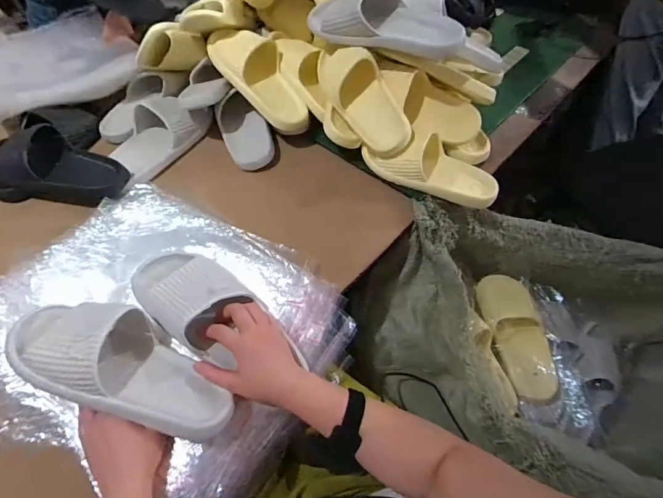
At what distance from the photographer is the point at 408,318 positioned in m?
0.747

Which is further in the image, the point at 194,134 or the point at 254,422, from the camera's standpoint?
the point at 194,134

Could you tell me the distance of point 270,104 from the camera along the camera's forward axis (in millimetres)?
786

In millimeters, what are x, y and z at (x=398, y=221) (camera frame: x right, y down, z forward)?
(121, -49, 717)

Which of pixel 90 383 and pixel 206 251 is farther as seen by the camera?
pixel 206 251

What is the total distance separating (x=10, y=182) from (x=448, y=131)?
0.833 meters

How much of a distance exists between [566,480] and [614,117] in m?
1.194

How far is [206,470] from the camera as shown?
0.478m

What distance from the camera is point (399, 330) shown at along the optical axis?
0.754m

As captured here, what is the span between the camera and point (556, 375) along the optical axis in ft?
2.454

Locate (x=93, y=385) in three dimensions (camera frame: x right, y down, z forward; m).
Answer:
(-0.271, 0.156, 0.455)

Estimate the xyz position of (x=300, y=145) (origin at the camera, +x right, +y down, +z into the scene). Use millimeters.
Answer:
(-63, -212, 821)

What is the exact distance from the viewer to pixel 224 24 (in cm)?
77.8

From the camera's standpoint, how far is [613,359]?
819mm

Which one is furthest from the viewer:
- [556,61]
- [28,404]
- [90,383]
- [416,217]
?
[556,61]

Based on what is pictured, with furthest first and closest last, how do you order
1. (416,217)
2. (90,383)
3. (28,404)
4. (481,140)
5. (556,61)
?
(556,61)
(481,140)
(416,217)
(28,404)
(90,383)

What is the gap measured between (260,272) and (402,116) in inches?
14.45

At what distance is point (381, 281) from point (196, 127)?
1.635 ft

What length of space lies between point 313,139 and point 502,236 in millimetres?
429

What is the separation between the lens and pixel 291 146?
0.822 metres

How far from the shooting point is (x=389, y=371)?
753 mm

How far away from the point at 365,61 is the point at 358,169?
0.189 metres

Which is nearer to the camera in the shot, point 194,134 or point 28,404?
point 28,404
